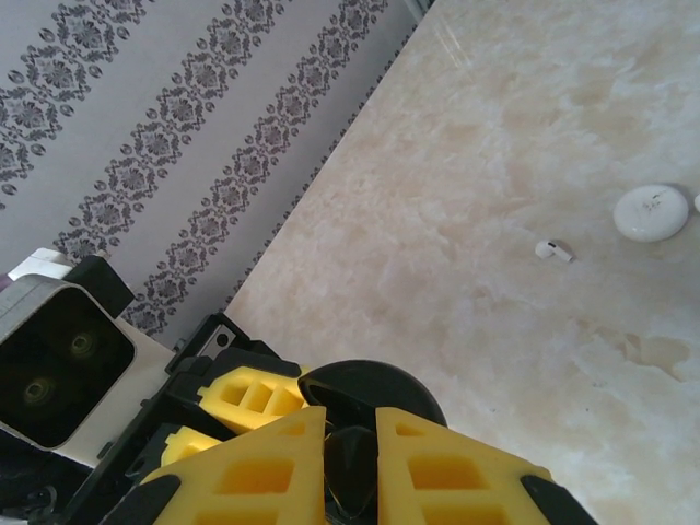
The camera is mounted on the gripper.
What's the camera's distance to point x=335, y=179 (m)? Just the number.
0.655
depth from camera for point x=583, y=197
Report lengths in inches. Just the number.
15.6
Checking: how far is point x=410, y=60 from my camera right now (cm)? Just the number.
67.7
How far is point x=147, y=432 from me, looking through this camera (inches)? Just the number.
6.2
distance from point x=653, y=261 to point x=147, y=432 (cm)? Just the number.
36.8
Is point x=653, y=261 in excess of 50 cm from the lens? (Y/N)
N.
